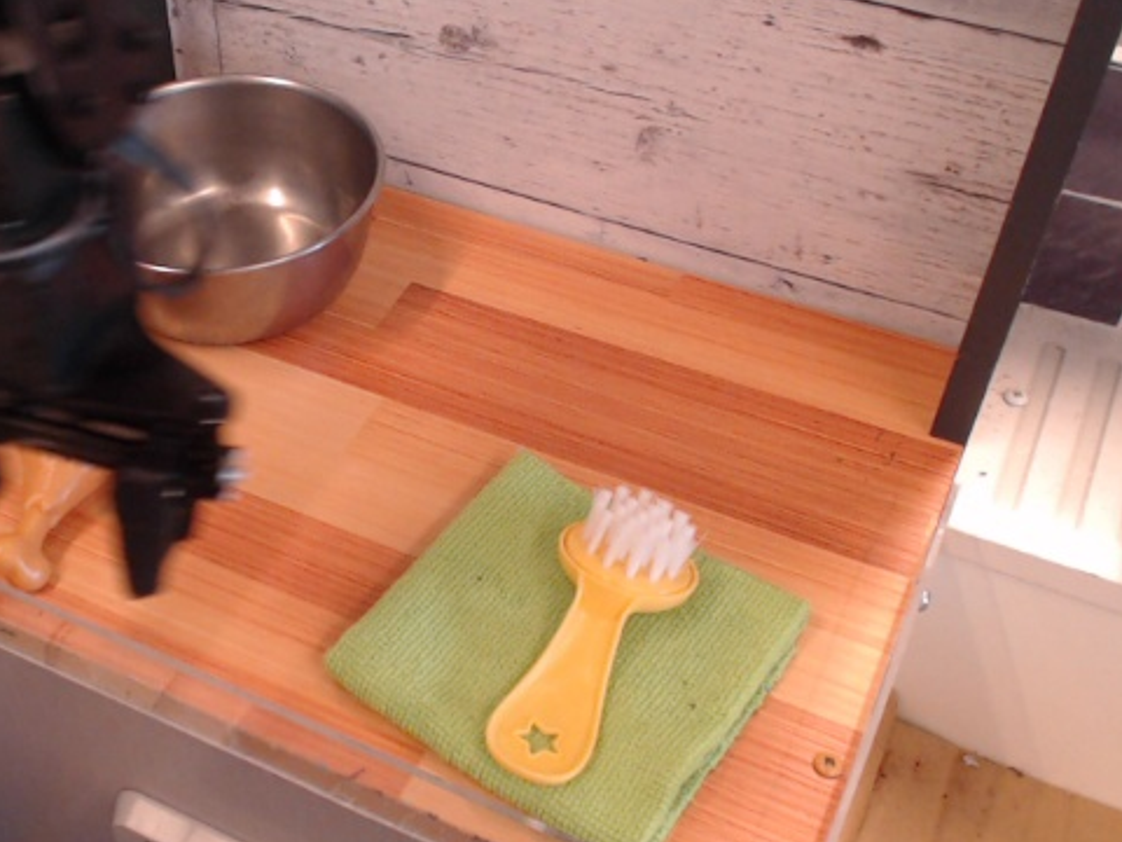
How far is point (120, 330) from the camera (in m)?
0.345
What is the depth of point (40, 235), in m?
0.297
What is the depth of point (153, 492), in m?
0.336
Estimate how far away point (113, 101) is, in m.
0.299
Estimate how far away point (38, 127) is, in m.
0.288
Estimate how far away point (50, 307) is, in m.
0.312
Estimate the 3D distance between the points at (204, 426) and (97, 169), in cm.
6.6
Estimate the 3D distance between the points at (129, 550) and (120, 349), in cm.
5.2
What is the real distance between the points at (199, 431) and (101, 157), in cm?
6.8
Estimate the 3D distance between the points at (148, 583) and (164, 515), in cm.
3.1
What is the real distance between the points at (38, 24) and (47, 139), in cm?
3.4
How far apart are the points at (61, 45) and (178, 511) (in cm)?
12.0
